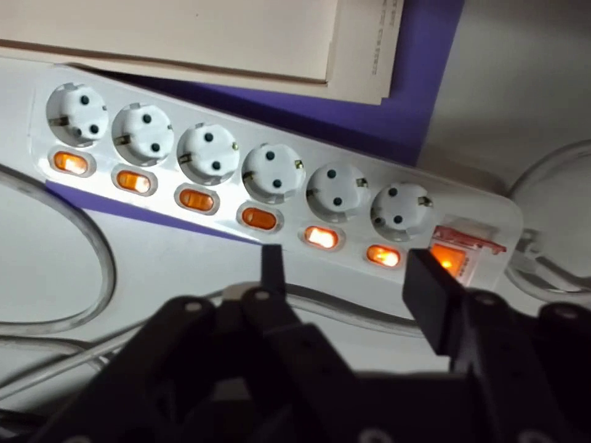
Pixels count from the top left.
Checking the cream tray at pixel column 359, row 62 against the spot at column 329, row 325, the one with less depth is the cream tray at pixel column 359, row 62.
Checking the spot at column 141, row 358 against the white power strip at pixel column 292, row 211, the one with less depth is the spot at column 141, row 358.
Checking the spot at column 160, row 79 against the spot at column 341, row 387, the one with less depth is the spot at column 341, row 387.
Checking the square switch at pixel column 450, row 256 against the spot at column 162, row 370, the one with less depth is the spot at column 162, row 370.
